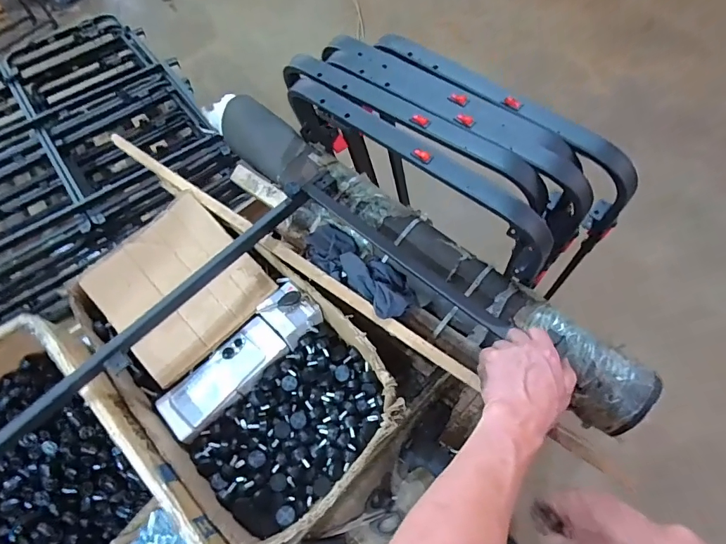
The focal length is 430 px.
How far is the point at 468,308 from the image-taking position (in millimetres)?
617

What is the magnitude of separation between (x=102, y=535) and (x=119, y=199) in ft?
3.511

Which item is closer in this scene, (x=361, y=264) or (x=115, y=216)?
(x=361, y=264)

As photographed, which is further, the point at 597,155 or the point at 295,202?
the point at 295,202

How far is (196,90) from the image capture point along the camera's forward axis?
2239 millimetres

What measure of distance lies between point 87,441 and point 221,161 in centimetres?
110.6

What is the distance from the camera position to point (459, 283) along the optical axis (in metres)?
0.678

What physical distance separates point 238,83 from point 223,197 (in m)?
1.069

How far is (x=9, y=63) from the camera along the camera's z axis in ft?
5.521

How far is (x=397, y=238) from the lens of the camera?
72.6 centimetres

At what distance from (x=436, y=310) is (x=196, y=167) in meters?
1.229

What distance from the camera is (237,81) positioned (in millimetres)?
2285

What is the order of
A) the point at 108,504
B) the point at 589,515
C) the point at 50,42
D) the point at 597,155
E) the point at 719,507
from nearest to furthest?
1. the point at 589,515
2. the point at 597,155
3. the point at 108,504
4. the point at 719,507
5. the point at 50,42

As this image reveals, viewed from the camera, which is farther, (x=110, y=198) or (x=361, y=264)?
(x=110, y=198)

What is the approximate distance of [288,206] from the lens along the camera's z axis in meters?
0.720

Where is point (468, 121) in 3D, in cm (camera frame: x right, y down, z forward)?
(14.8, -20.9, 59.3)

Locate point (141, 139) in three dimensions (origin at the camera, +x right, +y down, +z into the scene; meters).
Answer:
(-0.899, -0.539, 1.727)

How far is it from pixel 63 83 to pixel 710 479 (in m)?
2.829

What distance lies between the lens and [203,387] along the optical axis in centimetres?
72.1

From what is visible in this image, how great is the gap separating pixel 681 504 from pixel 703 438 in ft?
0.778

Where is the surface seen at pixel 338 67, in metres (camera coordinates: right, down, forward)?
(-0.039, -0.321, 0.667)

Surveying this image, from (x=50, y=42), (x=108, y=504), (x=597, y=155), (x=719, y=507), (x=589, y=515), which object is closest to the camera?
(x=589, y=515)

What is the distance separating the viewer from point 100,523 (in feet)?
2.186
